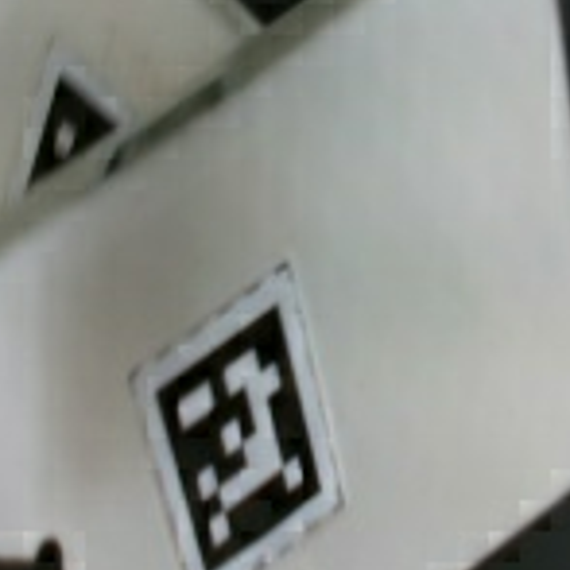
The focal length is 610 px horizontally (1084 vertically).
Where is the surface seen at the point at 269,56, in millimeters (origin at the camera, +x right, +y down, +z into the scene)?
(-2, -19, 91)

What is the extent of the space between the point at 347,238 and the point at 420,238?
0.47 inches

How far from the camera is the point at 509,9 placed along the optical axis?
0.090 metres

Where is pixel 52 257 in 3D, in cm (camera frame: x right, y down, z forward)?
(-3.1, -0.2, 8.7)

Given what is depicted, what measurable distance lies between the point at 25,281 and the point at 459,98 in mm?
64

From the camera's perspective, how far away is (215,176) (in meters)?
0.088

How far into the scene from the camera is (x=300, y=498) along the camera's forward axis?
0.319ft

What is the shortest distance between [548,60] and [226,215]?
0.169 ft

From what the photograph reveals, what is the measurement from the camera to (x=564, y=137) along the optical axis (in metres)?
0.095

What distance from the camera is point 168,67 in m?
0.117

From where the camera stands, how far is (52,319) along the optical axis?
88 mm

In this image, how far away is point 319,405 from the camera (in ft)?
0.312

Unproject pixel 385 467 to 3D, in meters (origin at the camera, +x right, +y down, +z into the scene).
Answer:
(0.016, 0.017, 0.098)

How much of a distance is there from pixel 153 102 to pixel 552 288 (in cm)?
7.4

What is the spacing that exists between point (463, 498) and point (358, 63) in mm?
44

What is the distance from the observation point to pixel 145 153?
3.47 inches

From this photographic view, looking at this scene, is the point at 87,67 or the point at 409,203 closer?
the point at 409,203

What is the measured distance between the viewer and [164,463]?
0.093 meters

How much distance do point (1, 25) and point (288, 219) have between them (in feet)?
0.190

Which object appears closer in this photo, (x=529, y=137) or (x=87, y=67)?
(x=529, y=137)
